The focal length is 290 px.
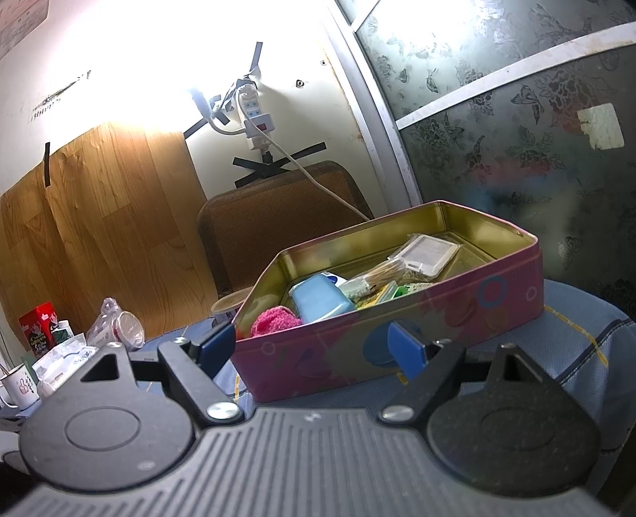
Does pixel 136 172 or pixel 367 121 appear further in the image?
pixel 367 121

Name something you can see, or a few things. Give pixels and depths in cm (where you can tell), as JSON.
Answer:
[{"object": "fuzzy pink cloth", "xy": [274, 321], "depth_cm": 28.7}, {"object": "light blue case", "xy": [320, 300], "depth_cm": 28.9}, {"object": "mug", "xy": [18, 388]}, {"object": "pink tin box", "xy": [351, 354], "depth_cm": 22.7}]

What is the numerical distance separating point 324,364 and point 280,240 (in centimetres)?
42.7

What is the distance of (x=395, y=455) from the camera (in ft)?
0.143

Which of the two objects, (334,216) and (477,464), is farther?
(334,216)

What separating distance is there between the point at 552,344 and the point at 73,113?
1.003m

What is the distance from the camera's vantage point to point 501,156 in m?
0.380

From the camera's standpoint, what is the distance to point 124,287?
62.2 cm

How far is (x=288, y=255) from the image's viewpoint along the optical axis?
52.5 cm

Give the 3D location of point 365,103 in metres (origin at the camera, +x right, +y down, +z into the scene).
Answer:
(0.136, -0.369, 0.650)

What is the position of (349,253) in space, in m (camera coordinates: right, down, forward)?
(0.071, -0.002, 0.522)

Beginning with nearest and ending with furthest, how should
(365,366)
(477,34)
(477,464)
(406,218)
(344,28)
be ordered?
(477,464) → (365,366) → (477,34) → (406,218) → (344,28)

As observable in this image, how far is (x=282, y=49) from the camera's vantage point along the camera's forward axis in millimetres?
634

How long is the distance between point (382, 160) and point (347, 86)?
210mm

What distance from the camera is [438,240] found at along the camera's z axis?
0.433 meters

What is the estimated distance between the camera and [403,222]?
49.5 centimetres

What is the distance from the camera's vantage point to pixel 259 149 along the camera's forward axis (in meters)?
0.639

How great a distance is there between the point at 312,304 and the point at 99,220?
1.993 feet
